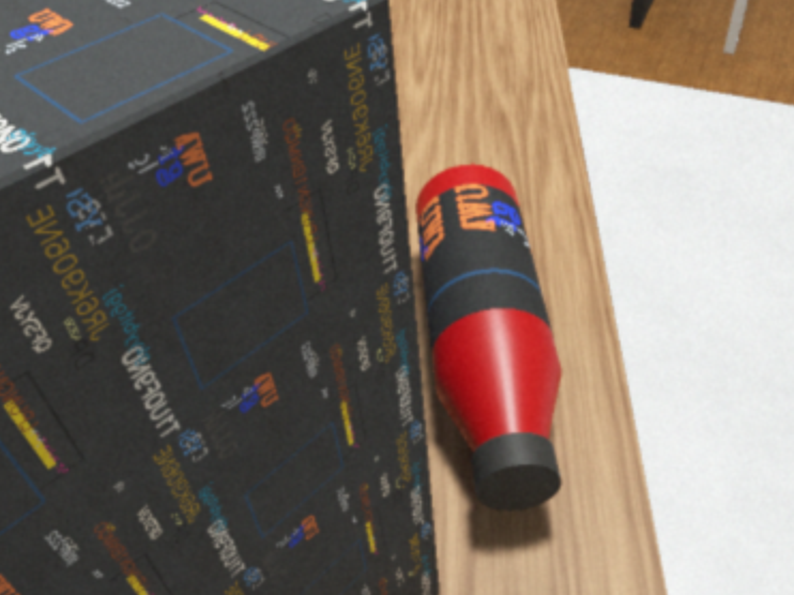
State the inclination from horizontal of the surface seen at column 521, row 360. 27 deg
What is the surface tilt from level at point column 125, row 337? 90 deg
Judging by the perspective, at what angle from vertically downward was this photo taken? 45 deg
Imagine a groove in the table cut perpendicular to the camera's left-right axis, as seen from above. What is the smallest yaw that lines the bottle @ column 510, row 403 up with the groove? 1 deg
